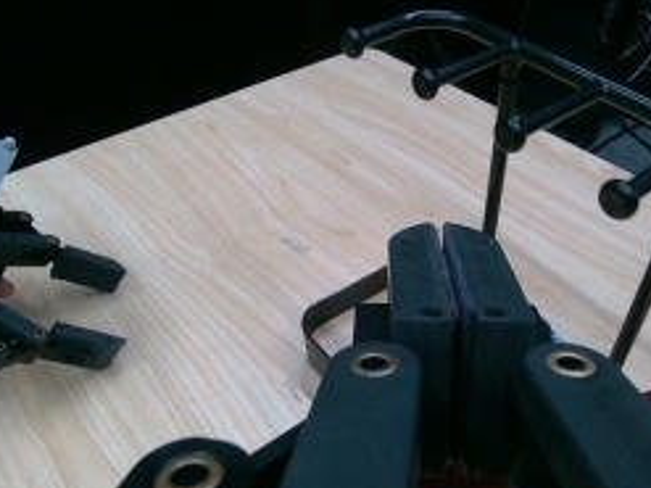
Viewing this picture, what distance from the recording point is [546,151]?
506mm

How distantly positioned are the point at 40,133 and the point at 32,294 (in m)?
0.805

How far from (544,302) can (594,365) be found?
326 mm

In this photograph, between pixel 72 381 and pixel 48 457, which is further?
pixel 72 381

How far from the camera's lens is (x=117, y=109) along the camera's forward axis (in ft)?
3.881

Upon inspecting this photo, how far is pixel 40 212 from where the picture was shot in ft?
1.561

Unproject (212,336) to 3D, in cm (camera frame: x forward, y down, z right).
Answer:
(37.1, 5.8, -7.0)

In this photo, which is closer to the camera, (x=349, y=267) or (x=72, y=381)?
(x=72, y=381)

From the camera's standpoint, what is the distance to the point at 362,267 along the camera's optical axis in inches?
16.06

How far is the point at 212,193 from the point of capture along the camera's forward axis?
48.3cm

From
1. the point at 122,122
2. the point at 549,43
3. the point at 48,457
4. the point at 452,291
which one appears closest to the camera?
the point at 452,291

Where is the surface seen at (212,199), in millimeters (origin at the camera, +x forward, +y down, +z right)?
(477, -36, -89)

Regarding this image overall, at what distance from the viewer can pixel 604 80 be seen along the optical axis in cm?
20.2

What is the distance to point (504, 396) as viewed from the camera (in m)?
0.079

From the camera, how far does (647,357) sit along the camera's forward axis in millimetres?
333

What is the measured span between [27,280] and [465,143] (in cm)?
36.8

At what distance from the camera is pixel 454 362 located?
8.3 centimetres

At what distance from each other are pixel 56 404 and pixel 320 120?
0.340 m

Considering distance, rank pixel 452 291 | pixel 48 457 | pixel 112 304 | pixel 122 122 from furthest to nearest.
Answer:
pixel 122 122 → pixel 112 304 → pixel 48 457 → pixel 452 291

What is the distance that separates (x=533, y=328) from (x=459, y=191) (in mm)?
403

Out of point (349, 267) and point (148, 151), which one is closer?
point (349, 267)

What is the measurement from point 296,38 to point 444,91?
875 millimetres

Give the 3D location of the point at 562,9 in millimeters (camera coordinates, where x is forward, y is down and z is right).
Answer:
(1470, -627, 633)
